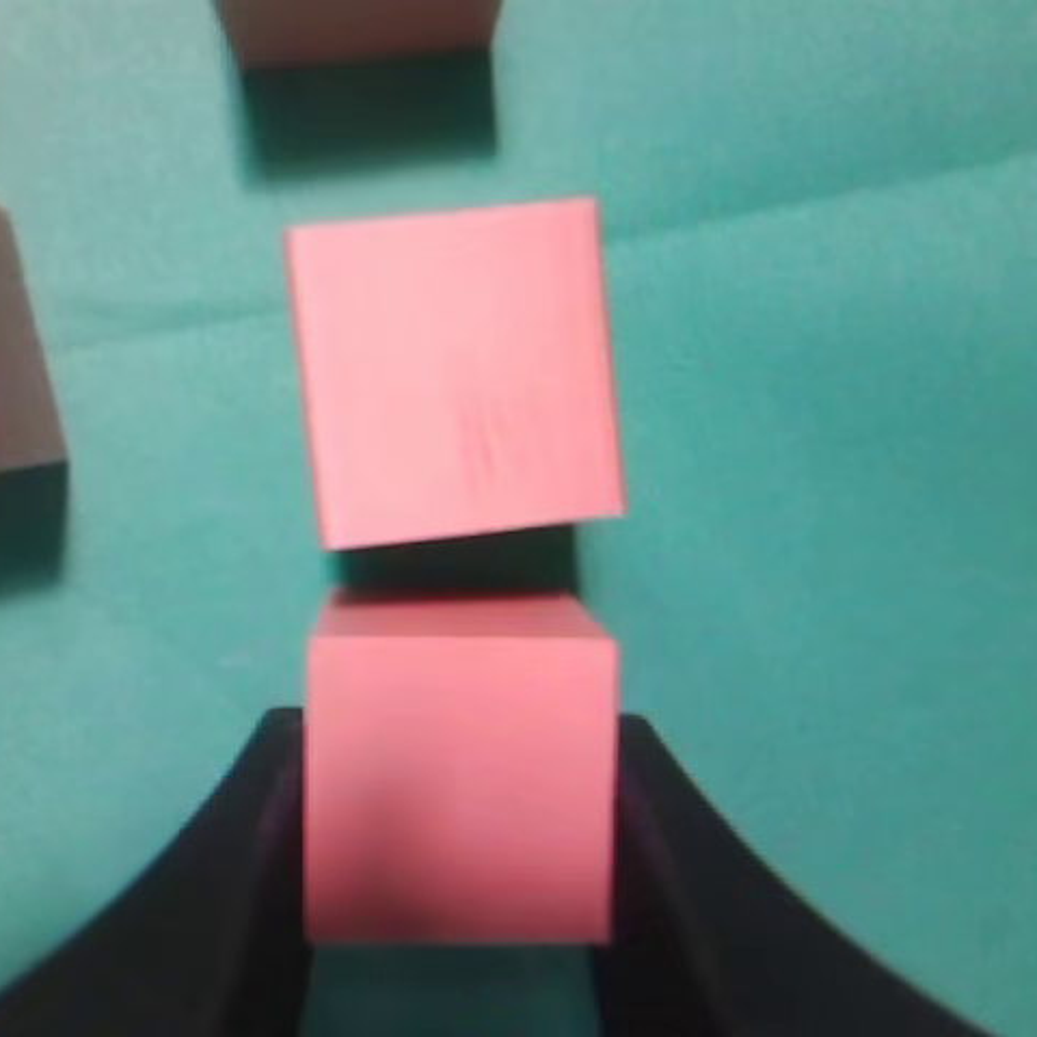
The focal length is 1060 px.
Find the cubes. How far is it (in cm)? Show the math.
Position in the image: (459, 768)
Opposite edges: (461, 601), (461, 943)
Apparent size = 943 − 601 = 342 px
True size ≈ 3.4 cm
Depth = focal length × true size ÷ apparent size = 1060 × 3.4 ÷ 342 = 10.5 cm
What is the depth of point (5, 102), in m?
0.124
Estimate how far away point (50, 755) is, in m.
0.129
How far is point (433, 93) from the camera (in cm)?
12.7
